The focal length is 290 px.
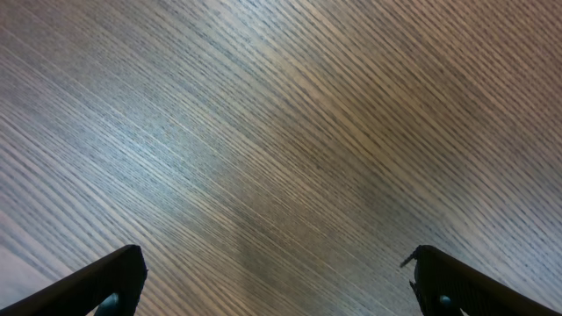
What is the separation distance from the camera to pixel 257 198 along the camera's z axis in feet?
0.530

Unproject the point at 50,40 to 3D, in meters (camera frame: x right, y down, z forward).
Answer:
(-0.125, -0.064, 0.153)

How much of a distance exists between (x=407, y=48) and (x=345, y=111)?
0.040 meters

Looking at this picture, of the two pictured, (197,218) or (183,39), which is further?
(197,218)

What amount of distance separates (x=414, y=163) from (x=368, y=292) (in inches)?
3.25

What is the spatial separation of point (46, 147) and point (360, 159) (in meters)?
0.186

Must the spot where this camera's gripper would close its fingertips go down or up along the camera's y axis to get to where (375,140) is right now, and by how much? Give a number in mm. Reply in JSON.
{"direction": "up", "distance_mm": 43}

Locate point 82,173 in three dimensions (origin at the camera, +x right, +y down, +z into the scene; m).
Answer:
(-0.122, 0.009, 0.173)

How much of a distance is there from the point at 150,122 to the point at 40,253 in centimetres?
13.3

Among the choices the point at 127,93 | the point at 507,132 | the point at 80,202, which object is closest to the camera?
the point at 507,132

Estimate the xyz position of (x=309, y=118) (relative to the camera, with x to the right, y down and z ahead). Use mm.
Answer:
(14, -20, 145)

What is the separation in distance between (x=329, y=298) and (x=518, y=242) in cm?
10.7

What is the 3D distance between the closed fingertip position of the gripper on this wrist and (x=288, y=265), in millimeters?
82

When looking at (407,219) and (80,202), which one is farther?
(80,202)

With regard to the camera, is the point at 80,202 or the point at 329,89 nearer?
the point at 329,89

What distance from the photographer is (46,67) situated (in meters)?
0.157

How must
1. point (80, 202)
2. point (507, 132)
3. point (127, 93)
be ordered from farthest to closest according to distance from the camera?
point (80, 202)
point (127, 93)
point (507, 132)

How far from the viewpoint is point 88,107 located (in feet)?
0.527

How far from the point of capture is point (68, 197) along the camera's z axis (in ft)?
0.588

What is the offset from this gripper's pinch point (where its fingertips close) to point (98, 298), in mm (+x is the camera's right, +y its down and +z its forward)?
(-46, 2, -22)

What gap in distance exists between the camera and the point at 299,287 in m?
0.174

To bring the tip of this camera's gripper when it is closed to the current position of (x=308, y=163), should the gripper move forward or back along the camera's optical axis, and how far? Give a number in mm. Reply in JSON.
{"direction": "forward", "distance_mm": 56}

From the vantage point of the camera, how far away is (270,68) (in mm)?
141

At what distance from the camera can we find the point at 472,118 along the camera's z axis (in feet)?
0.442

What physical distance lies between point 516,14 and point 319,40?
0.084 meters

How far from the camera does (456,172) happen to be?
0.467 ft

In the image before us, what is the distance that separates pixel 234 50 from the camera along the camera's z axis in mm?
141
